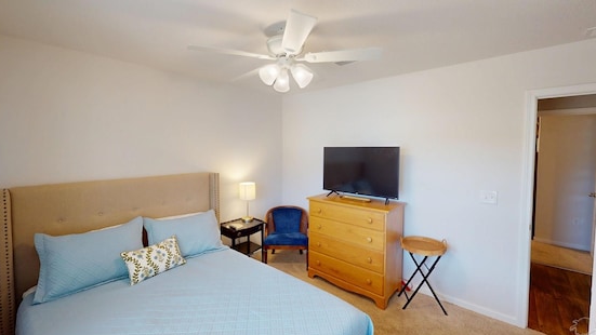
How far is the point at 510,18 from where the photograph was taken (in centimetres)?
170

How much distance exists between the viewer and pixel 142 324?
57.9 inches

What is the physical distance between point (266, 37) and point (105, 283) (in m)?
2.15

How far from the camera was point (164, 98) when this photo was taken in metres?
2.67

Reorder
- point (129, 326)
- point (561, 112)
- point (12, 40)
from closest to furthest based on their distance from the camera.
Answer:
point (129, 326)
point (12, 40)
point (561, 112)

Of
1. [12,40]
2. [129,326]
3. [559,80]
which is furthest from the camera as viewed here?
[559,80]

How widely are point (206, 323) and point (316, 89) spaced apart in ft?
9.83

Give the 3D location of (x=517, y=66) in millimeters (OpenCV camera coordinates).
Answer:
(1908, -889, 2364)

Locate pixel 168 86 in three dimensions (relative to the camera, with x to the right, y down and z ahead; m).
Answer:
(-1.39, -0.86, 2.68)

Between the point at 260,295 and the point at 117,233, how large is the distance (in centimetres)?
126

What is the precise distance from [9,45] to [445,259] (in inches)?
166

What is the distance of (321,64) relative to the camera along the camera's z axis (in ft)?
8.21

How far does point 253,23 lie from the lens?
5.38ft

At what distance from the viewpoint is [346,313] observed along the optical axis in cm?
163

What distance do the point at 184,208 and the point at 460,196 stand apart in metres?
2.86

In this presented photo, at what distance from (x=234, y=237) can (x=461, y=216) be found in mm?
2415

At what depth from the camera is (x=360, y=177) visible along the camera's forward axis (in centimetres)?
308

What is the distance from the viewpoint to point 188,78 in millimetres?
2839

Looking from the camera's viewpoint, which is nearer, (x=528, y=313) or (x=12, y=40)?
(x=12, y=40)

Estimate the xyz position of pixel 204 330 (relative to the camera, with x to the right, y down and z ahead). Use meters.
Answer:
(-0.52, 0.90, 1.45)

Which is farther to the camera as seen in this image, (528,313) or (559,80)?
(528,313)

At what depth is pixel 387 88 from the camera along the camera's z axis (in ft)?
10.0

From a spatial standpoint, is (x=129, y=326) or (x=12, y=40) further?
(x=12, y=40)
